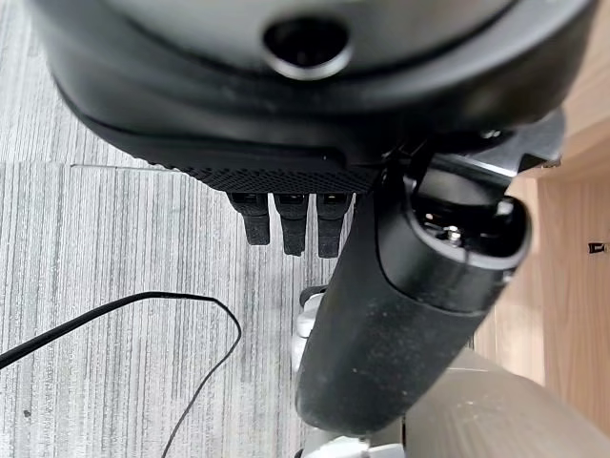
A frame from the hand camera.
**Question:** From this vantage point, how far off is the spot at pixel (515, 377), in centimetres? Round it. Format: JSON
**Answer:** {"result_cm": 16}

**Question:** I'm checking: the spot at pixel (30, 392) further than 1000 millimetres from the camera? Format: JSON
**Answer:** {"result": false}

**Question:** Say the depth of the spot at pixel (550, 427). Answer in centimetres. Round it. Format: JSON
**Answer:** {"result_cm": 12}

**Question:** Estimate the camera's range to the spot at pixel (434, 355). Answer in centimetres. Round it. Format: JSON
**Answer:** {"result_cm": 6}

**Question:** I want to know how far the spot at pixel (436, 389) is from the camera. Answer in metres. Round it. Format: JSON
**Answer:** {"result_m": 0.15}

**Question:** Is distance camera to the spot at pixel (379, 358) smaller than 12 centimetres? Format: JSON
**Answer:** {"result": true}

